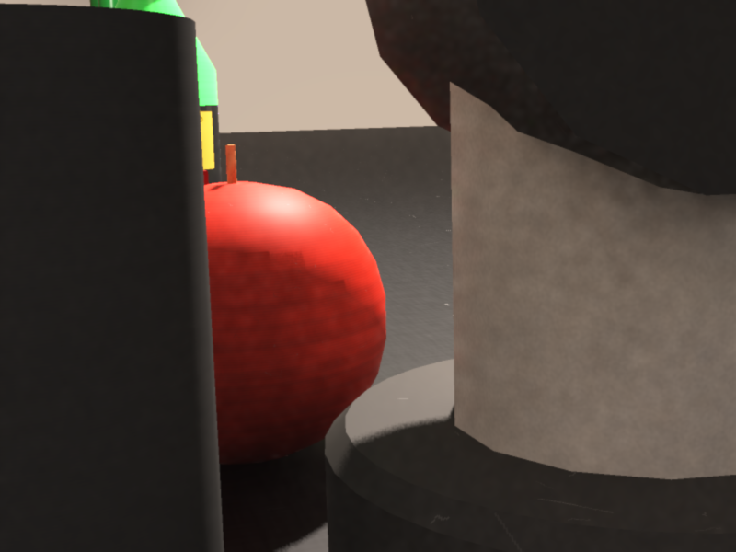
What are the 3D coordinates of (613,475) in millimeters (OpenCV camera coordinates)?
(39, 32, 161)

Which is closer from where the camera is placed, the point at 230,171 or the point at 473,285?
the point at 473,285

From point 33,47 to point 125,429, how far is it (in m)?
0.056

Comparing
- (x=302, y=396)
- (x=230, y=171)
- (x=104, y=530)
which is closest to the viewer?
(x=104, y=530)

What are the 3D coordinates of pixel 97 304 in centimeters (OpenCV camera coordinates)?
(-3.8, 0.4, 14.3)

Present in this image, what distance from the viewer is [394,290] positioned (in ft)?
1.726

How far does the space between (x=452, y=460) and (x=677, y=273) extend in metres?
0.048

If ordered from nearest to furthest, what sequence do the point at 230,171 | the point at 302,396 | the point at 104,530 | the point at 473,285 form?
the point at 104,530 < the point at 473,285 < the point at 302,396 < the point at 230,171

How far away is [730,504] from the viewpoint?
0.485 feet

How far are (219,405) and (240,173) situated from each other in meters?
1.357

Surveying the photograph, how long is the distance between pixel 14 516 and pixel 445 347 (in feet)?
0.883

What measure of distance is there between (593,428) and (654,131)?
5.1cm

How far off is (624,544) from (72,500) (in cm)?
7.8

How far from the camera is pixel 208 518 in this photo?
0.168 metres

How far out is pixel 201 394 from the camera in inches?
6.46

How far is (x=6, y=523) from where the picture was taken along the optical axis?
141 millimetres

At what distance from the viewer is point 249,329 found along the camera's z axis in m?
0.237

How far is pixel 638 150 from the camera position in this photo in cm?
13.4

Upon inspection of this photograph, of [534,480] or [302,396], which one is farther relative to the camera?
[302,396]

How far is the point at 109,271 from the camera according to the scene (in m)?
0.144

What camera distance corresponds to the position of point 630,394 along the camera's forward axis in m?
0.158

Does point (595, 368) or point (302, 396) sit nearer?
point (595, 368)

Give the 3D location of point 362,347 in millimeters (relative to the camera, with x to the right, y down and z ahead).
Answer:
(-2, 18, 255)
